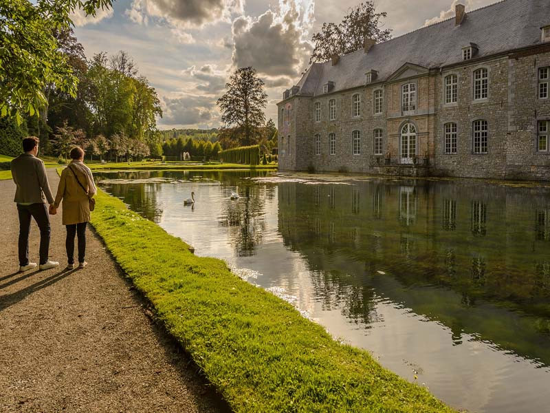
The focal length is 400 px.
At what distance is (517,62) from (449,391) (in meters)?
27.8

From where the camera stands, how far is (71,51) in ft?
188

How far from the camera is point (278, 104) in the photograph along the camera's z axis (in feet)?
163

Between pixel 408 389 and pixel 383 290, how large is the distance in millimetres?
2716

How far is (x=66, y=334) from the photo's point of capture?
3.98 m

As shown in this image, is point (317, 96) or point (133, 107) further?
point (133, 107)

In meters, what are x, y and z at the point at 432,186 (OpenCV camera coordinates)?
(8.46, -1.06, 21.69)

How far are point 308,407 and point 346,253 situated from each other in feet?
16.9

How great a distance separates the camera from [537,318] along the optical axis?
15.3 ft

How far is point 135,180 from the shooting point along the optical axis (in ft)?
92.2

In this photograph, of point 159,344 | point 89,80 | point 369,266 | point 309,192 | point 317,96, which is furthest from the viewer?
point 89,80

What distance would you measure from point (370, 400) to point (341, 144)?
39.3m

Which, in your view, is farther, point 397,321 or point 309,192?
point 309,192

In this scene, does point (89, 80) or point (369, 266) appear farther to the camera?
point (89, 80)

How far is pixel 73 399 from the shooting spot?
9.59 feet

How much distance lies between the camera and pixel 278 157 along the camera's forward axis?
167 ft

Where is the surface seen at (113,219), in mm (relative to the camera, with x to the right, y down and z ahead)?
(-4102, 341, 10242)

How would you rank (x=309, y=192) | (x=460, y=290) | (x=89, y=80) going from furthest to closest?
(x=89, y=80), (x=309, y=192), (x=460, y=290)

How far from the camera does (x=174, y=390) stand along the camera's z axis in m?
3.03

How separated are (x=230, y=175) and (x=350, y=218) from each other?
2426 centimetres

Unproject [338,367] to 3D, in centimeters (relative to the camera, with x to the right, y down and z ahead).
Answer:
(51, 128, 320)

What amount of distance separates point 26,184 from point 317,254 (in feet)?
16.4

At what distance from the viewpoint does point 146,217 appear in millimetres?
12078
